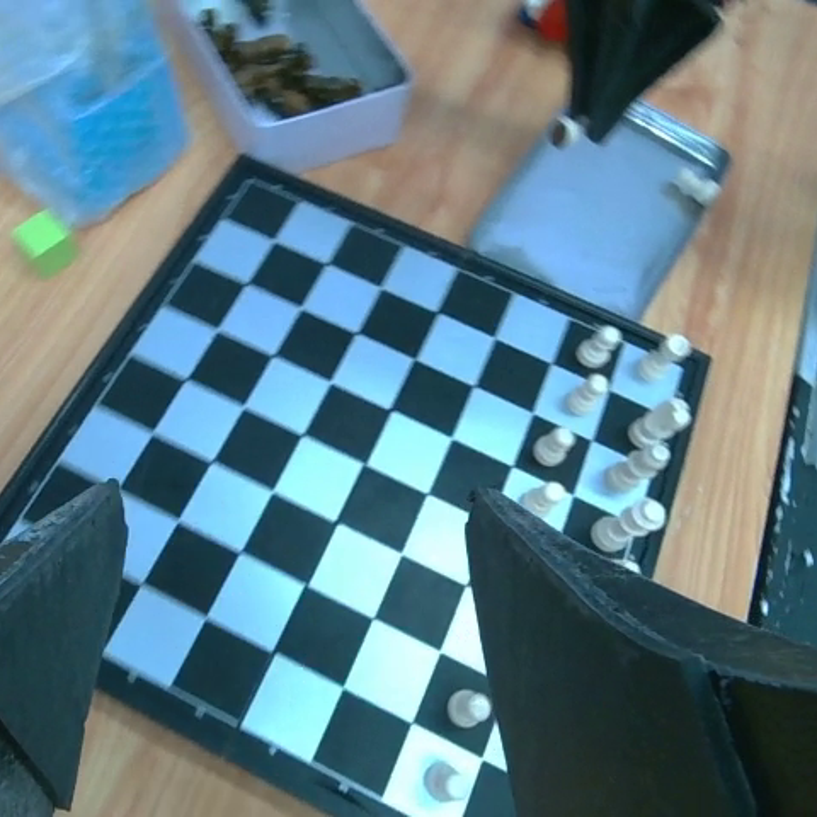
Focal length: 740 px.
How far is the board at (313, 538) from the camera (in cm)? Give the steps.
Actual size ≈ 31.1 cm
Edges: (205, 746), (464, 251)
Size in pixels = √((464 − 205)² + (746 − 251)²) = 559 px
Depth = focal length × actual size ÷ size in pixels = 740 × 31.1 ÷ 559 = 41.2 cm
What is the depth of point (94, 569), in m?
0.124
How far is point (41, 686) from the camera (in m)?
0.100
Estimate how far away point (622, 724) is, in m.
0.078
